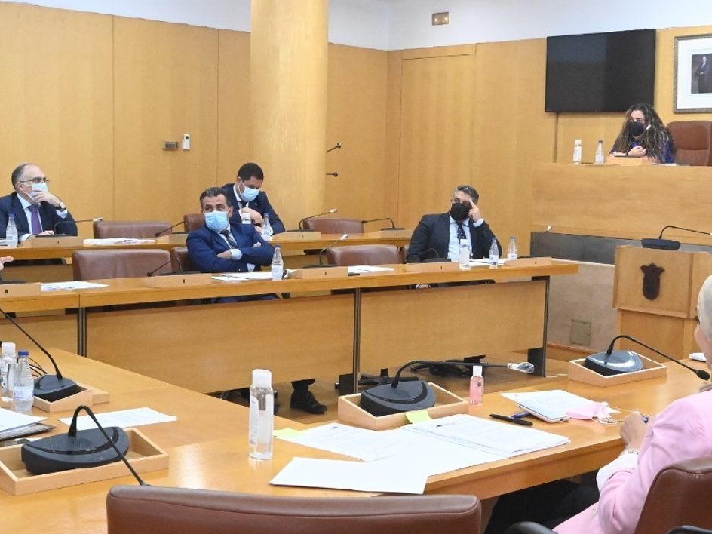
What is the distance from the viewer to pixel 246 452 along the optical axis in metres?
2.40

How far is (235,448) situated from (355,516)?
3.42 feet

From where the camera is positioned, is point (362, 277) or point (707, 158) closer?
point (362, 277)

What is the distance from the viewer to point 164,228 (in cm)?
791

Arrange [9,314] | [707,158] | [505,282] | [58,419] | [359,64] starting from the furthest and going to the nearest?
[359,64] → [707,158] → [505,282] → [9,314] → [58,419]

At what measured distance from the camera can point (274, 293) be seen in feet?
17.6

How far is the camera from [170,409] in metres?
3.00

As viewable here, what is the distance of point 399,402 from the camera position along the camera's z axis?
275cm

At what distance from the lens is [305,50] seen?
8895 mm

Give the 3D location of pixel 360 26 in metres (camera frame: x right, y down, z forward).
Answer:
(0.05, -2.69, 11.64)

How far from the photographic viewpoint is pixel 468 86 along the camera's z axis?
11.1 meters

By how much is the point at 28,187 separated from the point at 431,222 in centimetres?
271

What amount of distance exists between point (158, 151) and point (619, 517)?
8792 mm

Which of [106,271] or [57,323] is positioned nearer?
[57,323]

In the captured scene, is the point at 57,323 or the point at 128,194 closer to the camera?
the point at 57,323

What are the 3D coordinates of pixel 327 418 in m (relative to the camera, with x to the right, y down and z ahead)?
(-0.15, 0.80, 5.54)

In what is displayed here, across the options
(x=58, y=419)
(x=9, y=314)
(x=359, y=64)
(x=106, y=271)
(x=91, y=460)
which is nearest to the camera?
(x=91, y=460)

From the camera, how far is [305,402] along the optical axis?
577cm

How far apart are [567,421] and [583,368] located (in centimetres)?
52

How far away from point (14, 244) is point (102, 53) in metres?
3.74

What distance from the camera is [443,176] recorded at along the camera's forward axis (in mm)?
11434

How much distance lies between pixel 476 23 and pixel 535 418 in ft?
28.5

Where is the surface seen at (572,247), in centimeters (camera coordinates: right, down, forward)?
(158, -14, 744)
